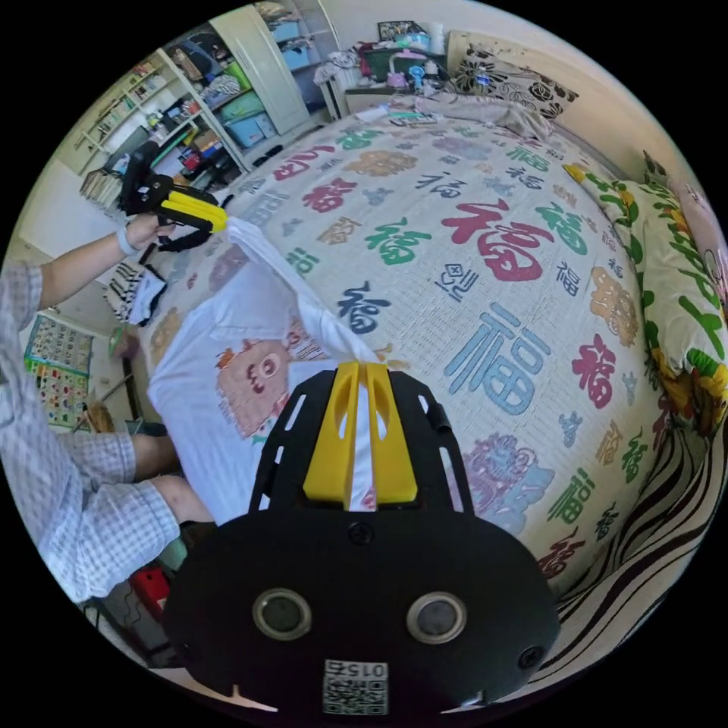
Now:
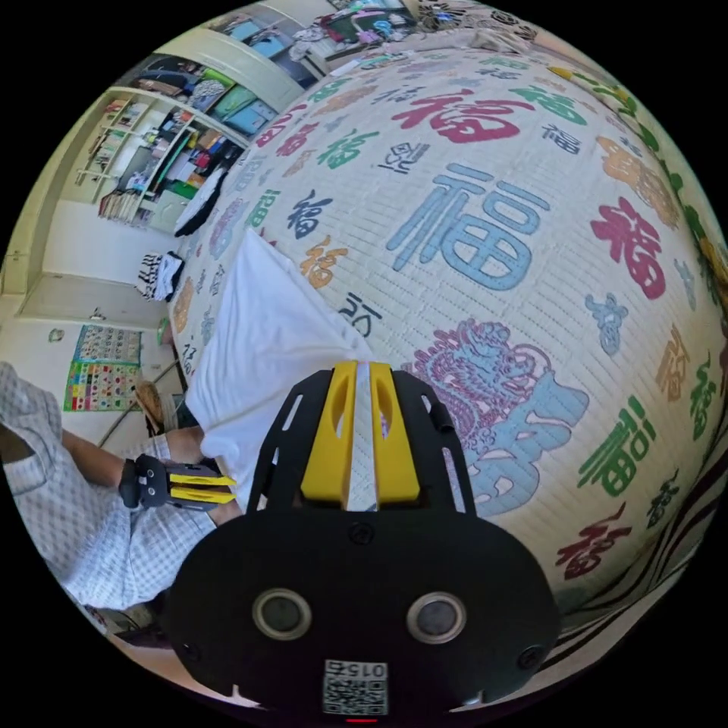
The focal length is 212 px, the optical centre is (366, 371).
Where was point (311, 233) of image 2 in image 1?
[369, 334]
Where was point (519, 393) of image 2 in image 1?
[518, 475]
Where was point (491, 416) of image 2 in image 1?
[503, 489]
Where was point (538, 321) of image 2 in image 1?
[532, 433]
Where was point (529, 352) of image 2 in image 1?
[526, 452]
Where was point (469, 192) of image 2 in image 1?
[504, 336]
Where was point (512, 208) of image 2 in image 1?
[528, 353]
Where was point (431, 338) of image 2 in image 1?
[472, 445]
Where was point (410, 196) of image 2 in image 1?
[463, 328]
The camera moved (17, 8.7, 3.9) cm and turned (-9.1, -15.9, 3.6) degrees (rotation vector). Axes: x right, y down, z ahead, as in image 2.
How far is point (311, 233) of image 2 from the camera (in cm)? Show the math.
Same point in image 1: (369, 334)
Lens distortion: too large to triangulate
Depth ≈ 27.0 cm
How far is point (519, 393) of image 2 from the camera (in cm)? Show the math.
Same point in image 1: (518, 475)
Lens distortion: too large to triangulate
Depth ≈ 16.3 cm
